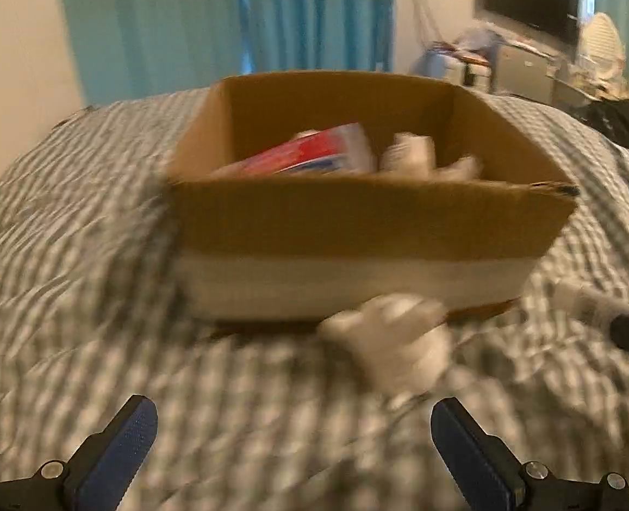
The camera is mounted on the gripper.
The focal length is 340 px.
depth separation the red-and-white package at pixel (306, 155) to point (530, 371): 2.4 cm
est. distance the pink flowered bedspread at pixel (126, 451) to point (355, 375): no pink flowered bedspread in view
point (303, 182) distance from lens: 12.4 cm
